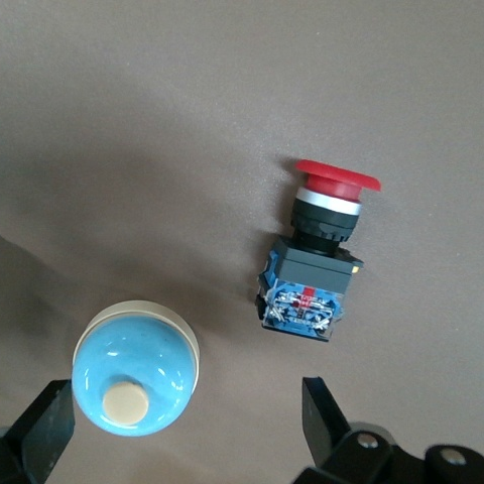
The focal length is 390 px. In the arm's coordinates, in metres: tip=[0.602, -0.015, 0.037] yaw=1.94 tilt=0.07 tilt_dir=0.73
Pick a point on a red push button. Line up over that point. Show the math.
Red push button: at (317, 257)
Where the gripper would land: (188, 364)
Gap right in the picture ≈ 0.057 m
Gap up in the picture ≈ 0.051 m
Picture right, in the arm's axes = (cos(yaw), sin(yaw)) = (cos(1.94), sin(1.94)) = (-0.361, 0.933)
Picture up, in the arm's axes = (-sin(yaw), cos(yaw)) = (-0.933, -0.361)
Move = gap right × picture right + gap up × picture up = 0.057 × (-0.361, 0.933) + 0.051 × (-0.933, -0.361) = (-0.068, 0.035) m
New position = tip + move = (0.602, -0.015) + (-0.068, 0.035) = (0.534, 0.020) m
Distance to move = √((-0.068)² + 0.035²) = 0.076 m
Already lined up (within 0.02 m)? 0.076 ≥ 0.02, so no
